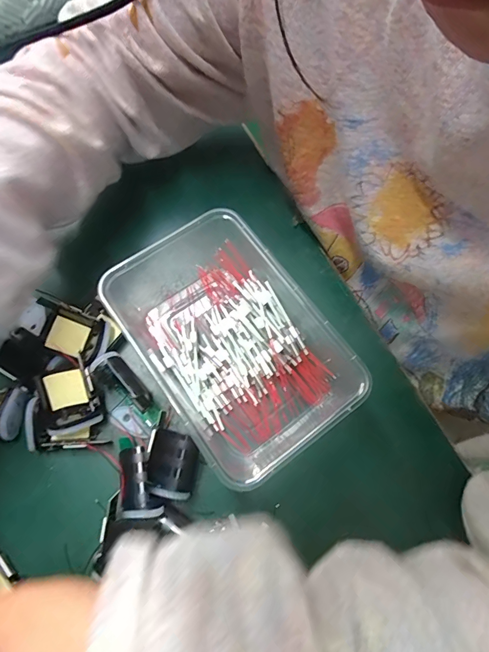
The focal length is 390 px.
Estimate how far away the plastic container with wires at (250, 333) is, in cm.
27.7
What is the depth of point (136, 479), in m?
0.241
